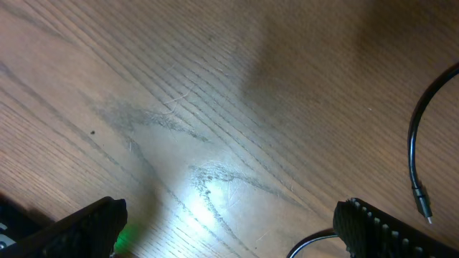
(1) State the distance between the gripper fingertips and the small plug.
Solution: About 18.2 cm.
